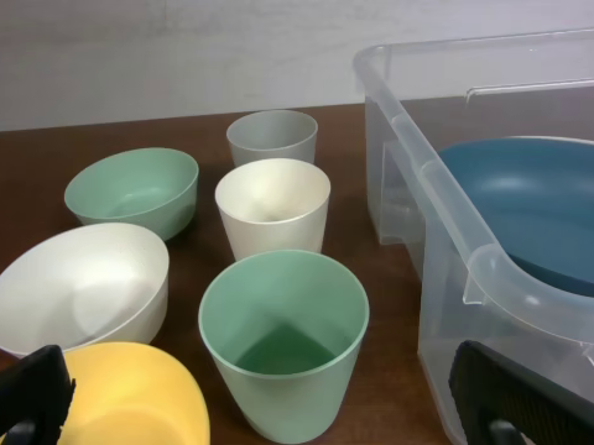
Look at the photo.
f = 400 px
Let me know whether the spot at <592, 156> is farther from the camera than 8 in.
Yes

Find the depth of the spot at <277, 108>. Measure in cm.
59.2 cm

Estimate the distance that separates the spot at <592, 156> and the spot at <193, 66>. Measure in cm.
46.4 cm

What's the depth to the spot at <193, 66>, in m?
0.548 m

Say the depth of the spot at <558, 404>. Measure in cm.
6.7 cm

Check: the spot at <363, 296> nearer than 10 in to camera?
Yes

